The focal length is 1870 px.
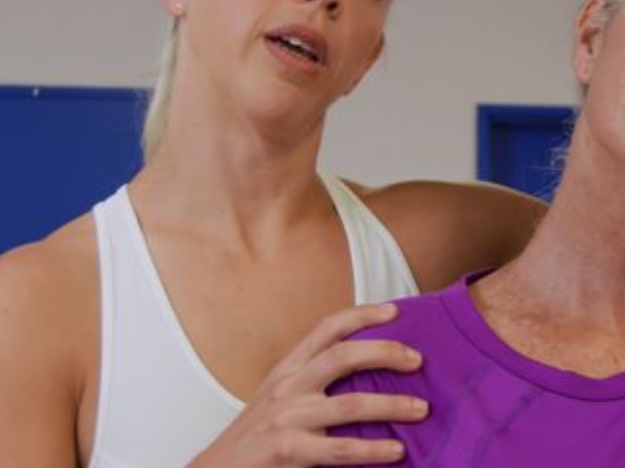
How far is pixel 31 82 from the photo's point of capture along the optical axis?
6.11 metres

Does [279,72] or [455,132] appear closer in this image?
[279,72]

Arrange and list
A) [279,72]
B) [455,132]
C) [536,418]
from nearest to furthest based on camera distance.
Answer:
[536,418] → [279,72] → [455,132]

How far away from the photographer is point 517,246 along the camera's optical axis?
1.71m

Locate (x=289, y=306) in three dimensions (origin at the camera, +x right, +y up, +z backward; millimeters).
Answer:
(-18, -59, -1536)

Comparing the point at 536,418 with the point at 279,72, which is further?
the point at 279,72

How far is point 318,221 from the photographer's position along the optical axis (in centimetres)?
160

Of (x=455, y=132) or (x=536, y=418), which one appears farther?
(x=455, y=132)

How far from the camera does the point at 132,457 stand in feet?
4.71

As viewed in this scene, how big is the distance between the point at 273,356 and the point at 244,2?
0.28 m

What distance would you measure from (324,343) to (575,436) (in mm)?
180

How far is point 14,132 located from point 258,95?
15.5 ft

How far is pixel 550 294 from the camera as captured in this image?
4.35ft

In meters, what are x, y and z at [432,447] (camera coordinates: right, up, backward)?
(0.08, -0.14, -1.22)

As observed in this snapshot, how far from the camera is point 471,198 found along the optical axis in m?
1.69

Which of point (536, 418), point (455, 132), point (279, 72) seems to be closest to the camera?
point (536, 418)

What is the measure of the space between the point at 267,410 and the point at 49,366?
0.25 m

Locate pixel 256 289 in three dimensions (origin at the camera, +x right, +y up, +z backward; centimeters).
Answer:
(-4, -4, -153)

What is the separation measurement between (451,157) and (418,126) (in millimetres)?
151

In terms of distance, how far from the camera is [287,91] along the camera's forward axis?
1.48 meters

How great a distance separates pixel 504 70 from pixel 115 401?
4941 mm

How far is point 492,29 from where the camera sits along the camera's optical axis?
20.7 feet

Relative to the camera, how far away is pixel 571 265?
1.32 meters
